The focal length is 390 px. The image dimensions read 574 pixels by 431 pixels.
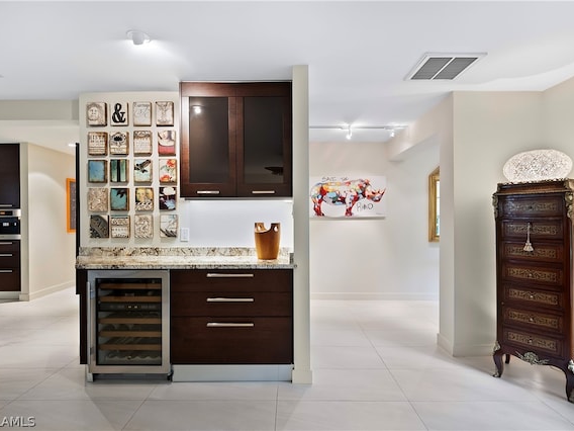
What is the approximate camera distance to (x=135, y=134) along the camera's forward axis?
11.7 feet

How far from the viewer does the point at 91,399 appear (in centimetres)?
279

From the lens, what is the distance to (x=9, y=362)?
347 centimetres

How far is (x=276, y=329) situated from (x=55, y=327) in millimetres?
3063

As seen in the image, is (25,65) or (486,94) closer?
(25,65)

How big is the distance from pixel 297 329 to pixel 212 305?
686 mm

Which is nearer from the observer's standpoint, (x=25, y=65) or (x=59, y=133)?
(x=25, y=65)

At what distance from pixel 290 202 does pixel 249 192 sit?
0.49m

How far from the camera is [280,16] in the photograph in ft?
7.52

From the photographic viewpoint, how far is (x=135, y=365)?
3.07 meters

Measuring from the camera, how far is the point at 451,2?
7.02 feet

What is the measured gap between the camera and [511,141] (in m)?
3.66

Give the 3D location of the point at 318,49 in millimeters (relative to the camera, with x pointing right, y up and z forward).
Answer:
(223, 1165, 2756)

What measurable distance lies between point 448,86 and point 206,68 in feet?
6.92

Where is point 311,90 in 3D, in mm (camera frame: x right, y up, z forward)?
(232, 1167, 3678)

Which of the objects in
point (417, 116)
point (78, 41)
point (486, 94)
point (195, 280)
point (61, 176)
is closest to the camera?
point (78, 41)

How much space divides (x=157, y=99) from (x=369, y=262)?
4.00 m

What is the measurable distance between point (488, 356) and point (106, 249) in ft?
11.9

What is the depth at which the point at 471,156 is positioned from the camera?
3654 mm

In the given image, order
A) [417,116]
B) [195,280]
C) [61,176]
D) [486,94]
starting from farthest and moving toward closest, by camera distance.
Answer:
[61,176] → [417,116] → [486,94] → [195,280]

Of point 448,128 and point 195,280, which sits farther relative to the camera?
point 448,128

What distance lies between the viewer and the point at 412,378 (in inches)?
123

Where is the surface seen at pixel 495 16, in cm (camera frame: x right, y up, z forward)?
(121, 115, 229)
